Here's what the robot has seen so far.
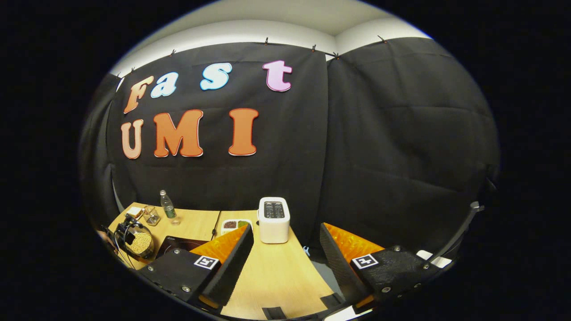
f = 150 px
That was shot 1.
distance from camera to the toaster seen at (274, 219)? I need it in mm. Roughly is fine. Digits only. 497
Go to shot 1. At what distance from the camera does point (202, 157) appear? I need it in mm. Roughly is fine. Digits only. 704
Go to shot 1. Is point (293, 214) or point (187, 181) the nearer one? point (187, 181)
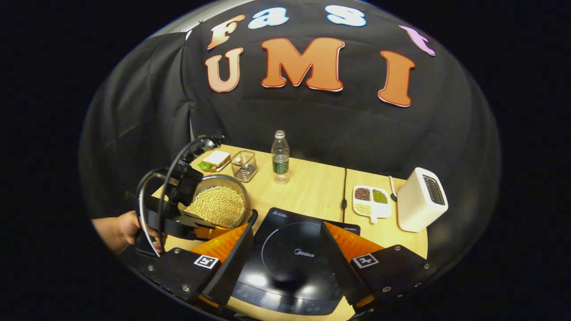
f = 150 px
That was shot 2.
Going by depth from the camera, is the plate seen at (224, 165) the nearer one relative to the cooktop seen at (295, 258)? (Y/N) N
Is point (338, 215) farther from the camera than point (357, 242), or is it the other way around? point (338, 215)
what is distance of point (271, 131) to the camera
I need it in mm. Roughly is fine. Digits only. 729
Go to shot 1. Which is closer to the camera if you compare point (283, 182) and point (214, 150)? point (214, 150)
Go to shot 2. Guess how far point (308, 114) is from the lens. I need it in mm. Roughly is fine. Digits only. 592
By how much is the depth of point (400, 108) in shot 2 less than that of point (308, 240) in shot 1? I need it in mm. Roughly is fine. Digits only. 660
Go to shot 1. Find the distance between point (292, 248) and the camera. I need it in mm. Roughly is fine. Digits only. 488
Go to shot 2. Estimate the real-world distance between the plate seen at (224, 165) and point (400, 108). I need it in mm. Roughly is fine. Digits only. 841
